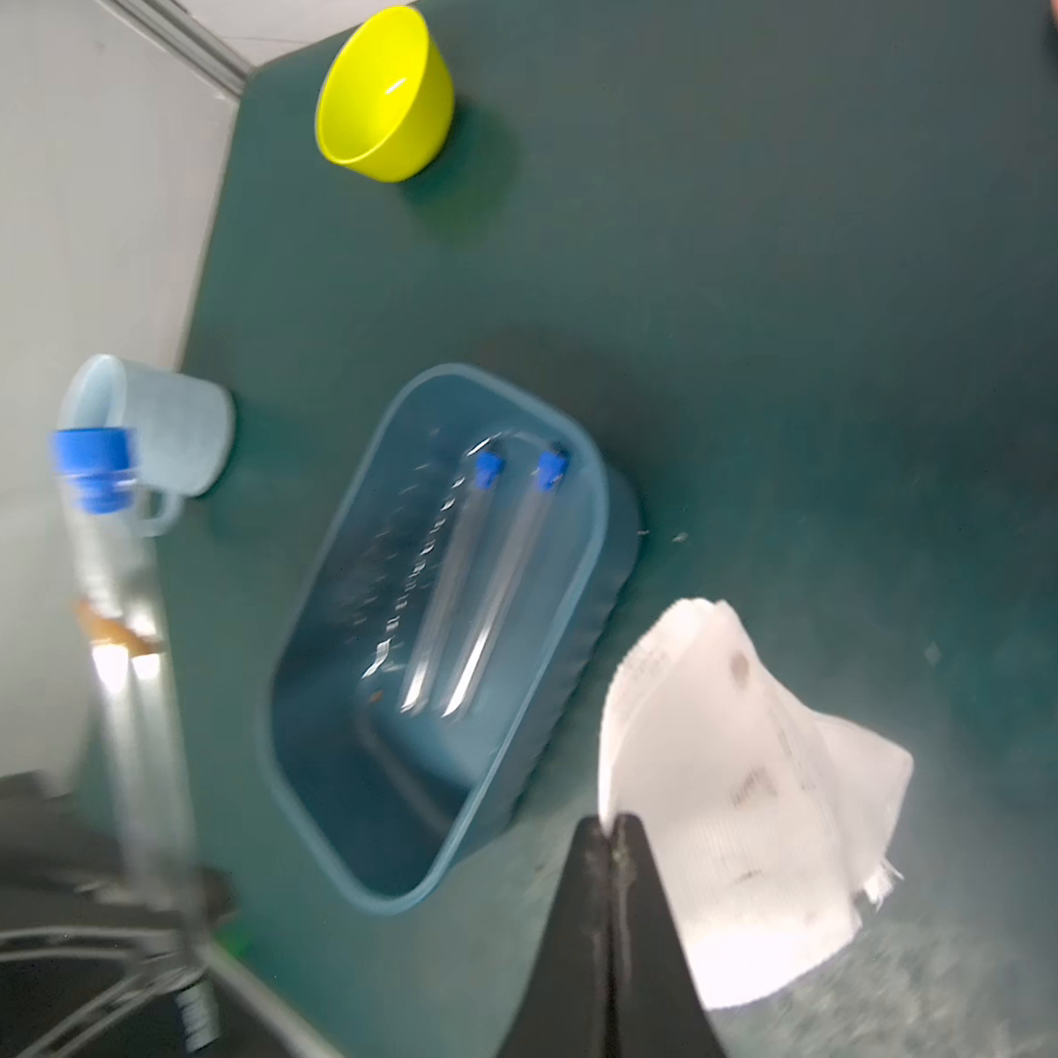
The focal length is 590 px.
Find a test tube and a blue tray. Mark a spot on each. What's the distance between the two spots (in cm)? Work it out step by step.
Test tube: pixel (542, 482), depth ≈ 35.3 cm
Blue tray: pixel (396, 791), depth ≈ 35.7 cm
Gap across the image ≈ 19.5 cm
Depth gap = 35.7 - 35.3 = 0.4 cm
Straight-line distance = sqrt(gap across the image^2 + depth gap^2) = sqrt(19.5^2 + 0.4^2) = 19.5 cm
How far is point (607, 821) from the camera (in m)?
0.093
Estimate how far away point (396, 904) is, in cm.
27.4
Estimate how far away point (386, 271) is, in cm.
47.5
